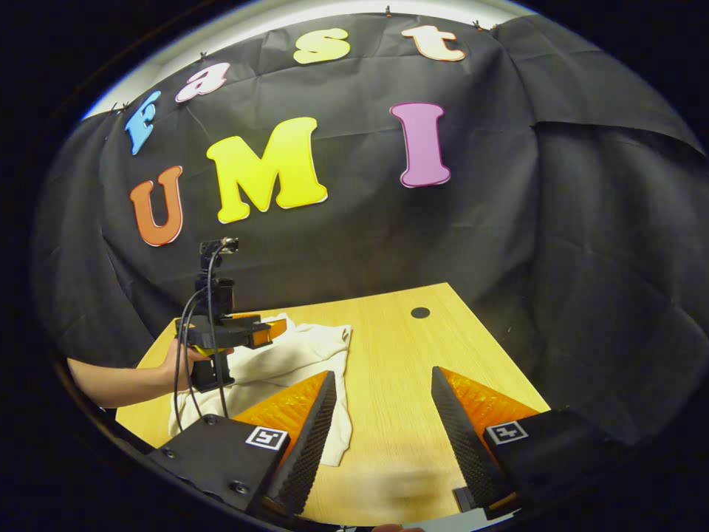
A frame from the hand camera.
Locate the garment and estimate the distance from the camera (mm).
Answer: x=292, y=355, 525 millimetres
What depth would a depth sensor at the camera report for the point at x=287, y=270?
Answer: 740 millimetres
The point at x=476, y=403 is how far from the camera?
Answer: 86 millimetres
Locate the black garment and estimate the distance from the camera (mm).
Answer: black garment not found
